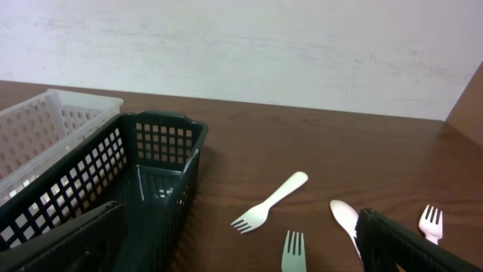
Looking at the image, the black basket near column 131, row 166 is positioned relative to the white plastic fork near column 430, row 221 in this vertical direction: up.
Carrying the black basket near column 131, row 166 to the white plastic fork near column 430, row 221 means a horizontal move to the right in the frame.
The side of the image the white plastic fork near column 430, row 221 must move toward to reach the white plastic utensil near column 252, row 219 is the left.
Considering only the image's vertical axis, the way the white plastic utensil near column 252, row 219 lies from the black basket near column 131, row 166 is down.
